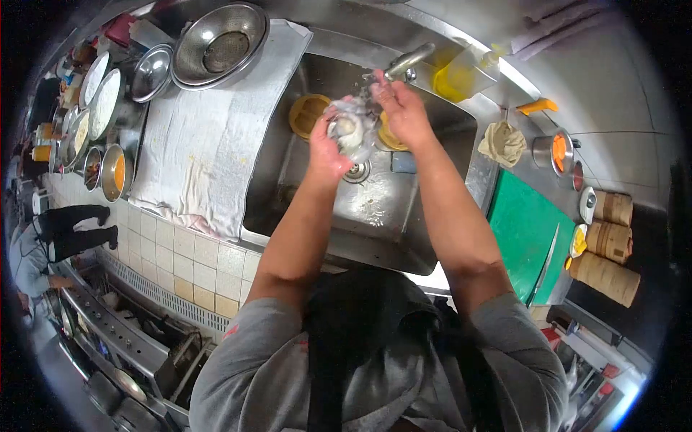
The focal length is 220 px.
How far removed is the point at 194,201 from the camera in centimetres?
45.8

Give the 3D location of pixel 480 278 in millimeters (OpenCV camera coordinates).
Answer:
(188, 86, 262)

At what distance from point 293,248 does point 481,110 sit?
588mm

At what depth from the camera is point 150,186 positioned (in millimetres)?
416

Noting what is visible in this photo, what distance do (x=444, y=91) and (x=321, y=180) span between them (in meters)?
0.370

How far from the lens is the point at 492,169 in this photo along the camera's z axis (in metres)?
0.508

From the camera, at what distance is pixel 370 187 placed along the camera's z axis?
2.617ft

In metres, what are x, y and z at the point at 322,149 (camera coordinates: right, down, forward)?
(-0.041, -0.118, 0.374)

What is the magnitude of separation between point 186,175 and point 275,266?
0.363m

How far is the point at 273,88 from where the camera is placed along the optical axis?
0.423 meters

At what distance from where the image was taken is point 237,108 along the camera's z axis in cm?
42.5

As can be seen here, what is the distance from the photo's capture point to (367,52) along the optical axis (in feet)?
1.412

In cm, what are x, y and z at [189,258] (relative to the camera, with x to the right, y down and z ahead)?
(-113.0, 29.9, 129.2)

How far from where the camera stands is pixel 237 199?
18.61 inches

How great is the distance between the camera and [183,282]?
132.0cm
